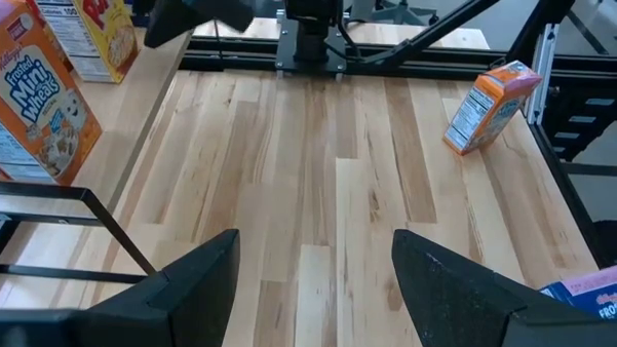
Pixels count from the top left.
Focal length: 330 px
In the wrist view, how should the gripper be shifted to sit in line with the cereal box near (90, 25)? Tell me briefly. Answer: Approximately 19.8 cm left and 9.3 cm up.
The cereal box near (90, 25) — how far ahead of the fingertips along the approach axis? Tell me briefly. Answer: That'd be 24.3 cm.
